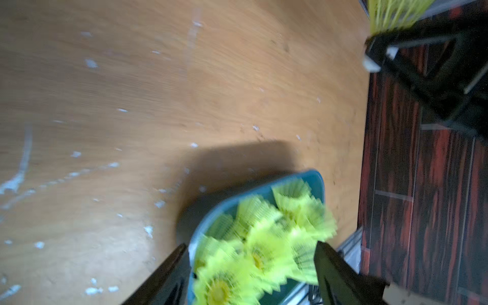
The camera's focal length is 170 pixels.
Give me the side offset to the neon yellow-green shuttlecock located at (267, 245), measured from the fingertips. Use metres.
It comes to 0.025 metres to the right.
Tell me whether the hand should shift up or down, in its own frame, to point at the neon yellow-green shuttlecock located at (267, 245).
It's down in the gripper's frame.
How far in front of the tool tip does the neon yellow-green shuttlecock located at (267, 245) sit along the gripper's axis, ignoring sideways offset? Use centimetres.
Estimated 8.8 centimetres.
